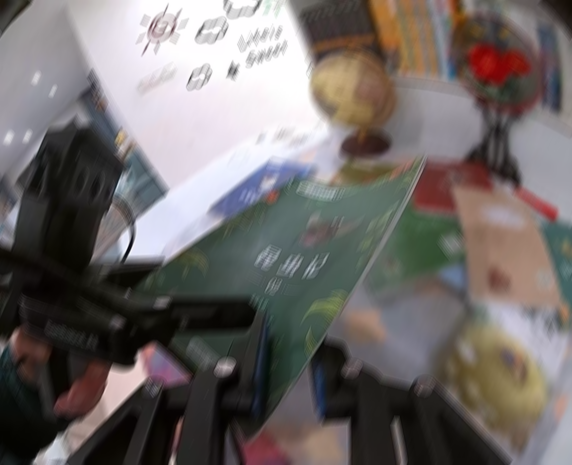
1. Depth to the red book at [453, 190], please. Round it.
33 cm.
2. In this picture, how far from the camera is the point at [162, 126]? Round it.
132 cm.
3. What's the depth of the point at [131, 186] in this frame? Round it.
146 cm.
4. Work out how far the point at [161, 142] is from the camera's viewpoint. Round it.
136 cm.
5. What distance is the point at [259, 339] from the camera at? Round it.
9 cm.
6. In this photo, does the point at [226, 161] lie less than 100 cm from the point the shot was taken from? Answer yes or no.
Yes.
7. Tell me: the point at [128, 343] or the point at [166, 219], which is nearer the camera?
The point at [128, 343].
